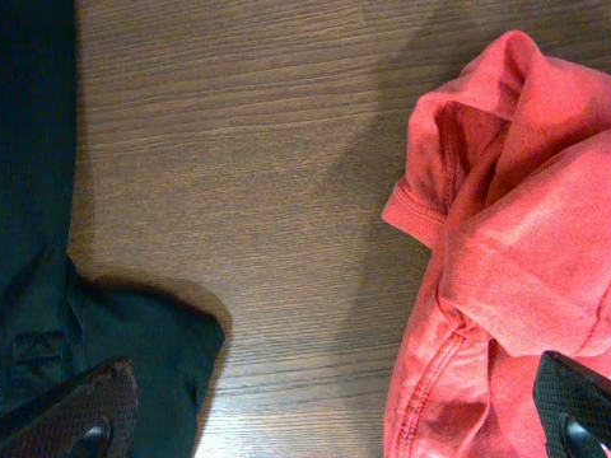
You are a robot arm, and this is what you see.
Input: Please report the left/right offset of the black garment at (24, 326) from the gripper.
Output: 19.7 centimeters left
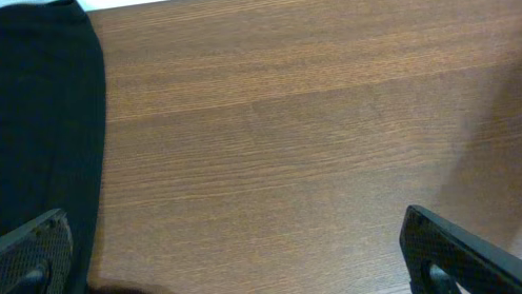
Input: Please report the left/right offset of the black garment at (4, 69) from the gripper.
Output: 28.3 centimeters left
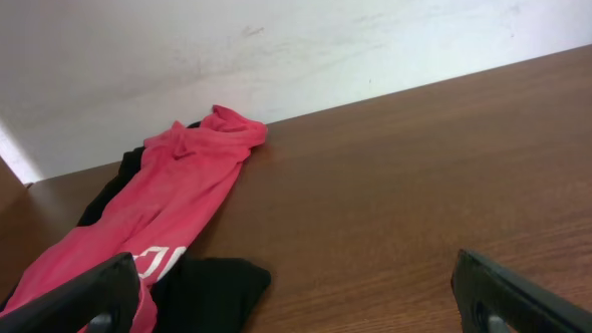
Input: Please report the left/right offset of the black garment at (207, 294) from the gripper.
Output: 8.1 centimeters left
